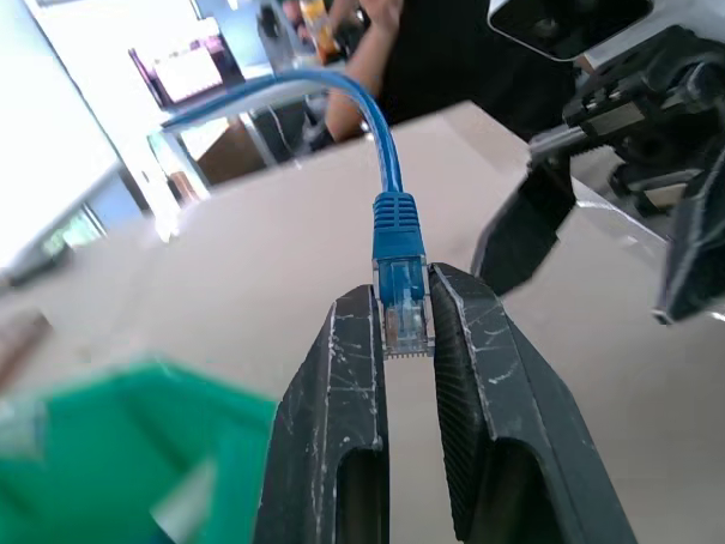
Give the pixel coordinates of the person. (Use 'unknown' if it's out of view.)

[384, 16]

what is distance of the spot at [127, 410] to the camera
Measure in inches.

8.0 in

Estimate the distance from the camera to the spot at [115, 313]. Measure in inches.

16.7 in

